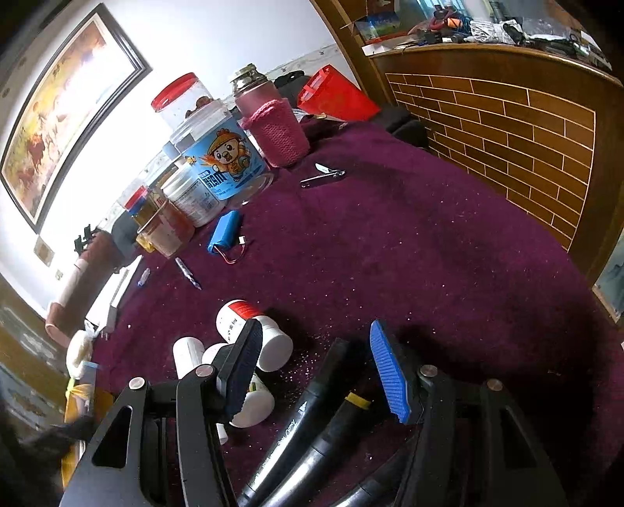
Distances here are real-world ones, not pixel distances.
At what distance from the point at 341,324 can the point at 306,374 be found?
0.040 m

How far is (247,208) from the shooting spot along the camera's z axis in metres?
0.337

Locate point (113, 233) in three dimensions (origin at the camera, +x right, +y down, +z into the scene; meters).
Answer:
(-1.499, -0.229, 1.316)

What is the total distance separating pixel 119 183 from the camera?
4.236ft

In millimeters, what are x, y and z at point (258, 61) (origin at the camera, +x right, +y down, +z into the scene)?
(-357, -1316, 1107)

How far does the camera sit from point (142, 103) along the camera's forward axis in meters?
1.026

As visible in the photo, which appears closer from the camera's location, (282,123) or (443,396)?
(443,396)

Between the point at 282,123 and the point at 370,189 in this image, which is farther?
the point at 282,123

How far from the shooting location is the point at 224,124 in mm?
279

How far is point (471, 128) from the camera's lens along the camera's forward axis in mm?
576

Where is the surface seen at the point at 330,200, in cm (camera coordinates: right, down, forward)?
(1.8, -6.7, 24.8)

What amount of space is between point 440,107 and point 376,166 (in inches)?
29.55

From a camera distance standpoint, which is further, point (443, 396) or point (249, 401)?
point (249, 401)

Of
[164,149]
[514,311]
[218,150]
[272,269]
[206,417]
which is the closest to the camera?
[206,417]

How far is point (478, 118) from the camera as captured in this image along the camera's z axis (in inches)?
20.32

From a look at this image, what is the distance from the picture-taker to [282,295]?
197 millimetres

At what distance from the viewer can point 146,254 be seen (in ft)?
1.673

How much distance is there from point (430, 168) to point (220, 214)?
0.331 meters

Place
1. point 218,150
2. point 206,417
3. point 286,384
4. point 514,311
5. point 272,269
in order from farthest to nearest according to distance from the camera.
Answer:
1. point 218,150
2. point 272,269
3. point 286,384
4. point 514,311
5. point 206,417

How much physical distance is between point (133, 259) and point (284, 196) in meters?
0.579

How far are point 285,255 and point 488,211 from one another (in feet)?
0.596

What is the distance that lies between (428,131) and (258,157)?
34.50 inches

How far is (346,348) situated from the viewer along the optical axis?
0.131 meters
